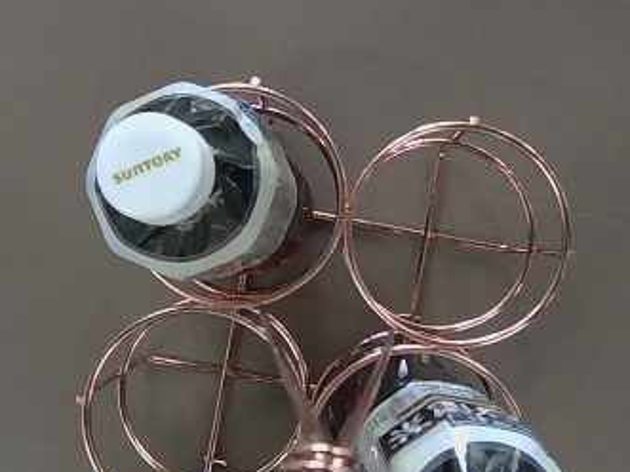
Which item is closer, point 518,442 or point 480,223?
point 518,442

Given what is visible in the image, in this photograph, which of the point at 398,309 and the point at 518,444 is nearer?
the point at 518,444

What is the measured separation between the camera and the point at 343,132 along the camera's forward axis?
45.5cm

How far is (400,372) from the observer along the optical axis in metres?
0.41

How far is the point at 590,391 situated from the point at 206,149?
26.7cm

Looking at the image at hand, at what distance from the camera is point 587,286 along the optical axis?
0.45 meters

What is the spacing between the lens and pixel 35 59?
456mm

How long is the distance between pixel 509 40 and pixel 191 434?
26.0cm

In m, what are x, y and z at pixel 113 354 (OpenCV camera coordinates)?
(-0.104, 0.061, 0.455)

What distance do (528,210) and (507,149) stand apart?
33 millimetres

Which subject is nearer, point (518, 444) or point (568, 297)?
point (518, 444)

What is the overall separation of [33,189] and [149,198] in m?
0.20

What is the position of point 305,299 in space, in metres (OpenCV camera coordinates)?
(-0.005, 0.033, 0.454)

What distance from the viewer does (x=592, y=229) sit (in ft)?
1.49

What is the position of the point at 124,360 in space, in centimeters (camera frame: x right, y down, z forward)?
(-9.7, 6.4, 45.3)

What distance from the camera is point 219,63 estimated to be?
0.46 meters

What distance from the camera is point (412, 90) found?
45.5cm

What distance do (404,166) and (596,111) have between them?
102 mm

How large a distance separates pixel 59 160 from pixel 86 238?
0.04 metres

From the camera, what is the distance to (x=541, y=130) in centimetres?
45.4

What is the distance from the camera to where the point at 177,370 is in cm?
45.5
